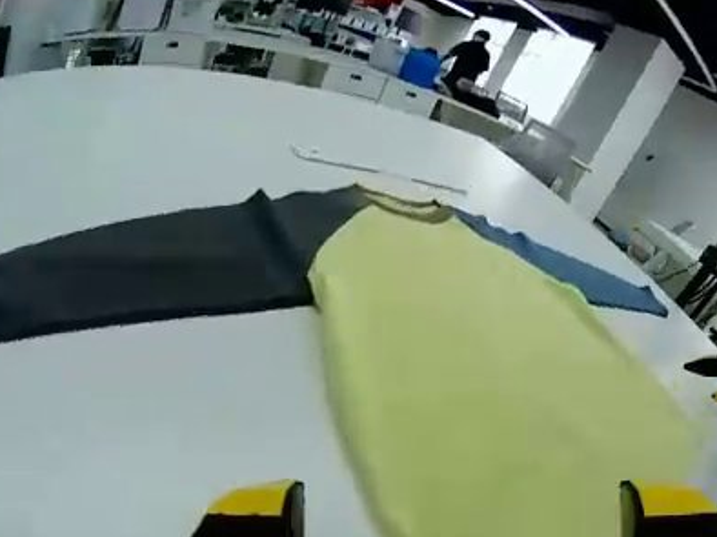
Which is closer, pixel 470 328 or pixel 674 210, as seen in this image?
pixel 470 328

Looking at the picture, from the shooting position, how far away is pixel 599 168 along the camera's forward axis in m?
3.71

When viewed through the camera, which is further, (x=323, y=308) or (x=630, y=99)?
(x=630, y=99)

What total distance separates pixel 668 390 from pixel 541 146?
9.251ft

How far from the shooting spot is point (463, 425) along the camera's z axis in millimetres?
214

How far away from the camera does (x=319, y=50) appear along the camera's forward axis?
8.878 feet

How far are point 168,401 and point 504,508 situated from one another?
19.0cm

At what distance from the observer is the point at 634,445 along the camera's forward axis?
0.23 meters

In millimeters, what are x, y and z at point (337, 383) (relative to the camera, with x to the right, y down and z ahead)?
(-14, 65, 216)

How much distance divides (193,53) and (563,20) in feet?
17.65

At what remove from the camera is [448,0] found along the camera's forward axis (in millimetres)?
5865

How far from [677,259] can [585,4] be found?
398.6 cm

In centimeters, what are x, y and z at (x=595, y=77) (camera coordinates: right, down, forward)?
(262.4, -245.1, 356.7)

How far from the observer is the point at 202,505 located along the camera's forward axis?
13.7 cm

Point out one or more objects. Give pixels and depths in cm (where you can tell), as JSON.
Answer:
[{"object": "white table", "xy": [95, 425]}, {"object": "dark grey sleeve", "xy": [113, 273]}, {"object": "thin pale strip", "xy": [386, 175], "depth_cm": 55.0}]

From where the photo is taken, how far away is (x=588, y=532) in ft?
0.52

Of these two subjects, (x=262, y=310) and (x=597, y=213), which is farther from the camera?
(x=597, y=213)

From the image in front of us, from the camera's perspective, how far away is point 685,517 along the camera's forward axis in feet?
0.17
